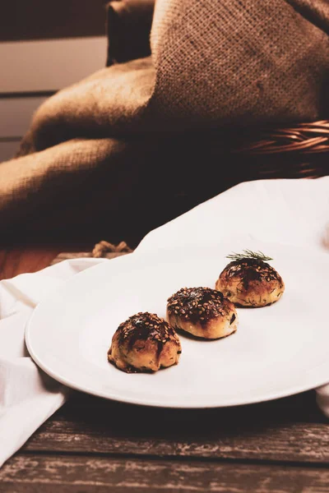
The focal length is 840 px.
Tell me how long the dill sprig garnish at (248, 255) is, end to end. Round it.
2 in
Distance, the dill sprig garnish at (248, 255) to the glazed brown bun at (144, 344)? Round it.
9 in
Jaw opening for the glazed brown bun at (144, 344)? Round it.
2 in
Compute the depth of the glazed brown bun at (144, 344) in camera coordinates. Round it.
25 in
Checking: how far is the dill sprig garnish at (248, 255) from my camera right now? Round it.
32 in
